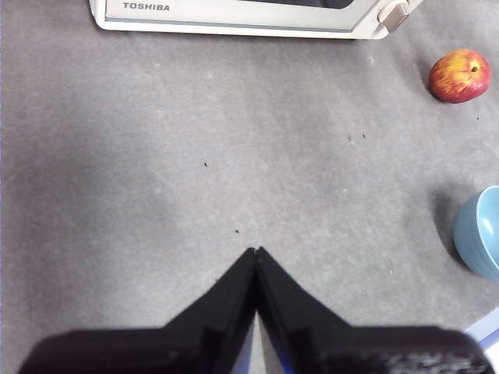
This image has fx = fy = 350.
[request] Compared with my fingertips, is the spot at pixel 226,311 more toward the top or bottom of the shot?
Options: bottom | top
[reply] bottom
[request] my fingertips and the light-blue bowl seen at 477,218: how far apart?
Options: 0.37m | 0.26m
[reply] 0.37m
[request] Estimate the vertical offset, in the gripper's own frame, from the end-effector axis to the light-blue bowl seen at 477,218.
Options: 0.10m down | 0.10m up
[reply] 0.10m down
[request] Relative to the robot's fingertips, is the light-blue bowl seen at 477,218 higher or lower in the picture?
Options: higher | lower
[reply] higher
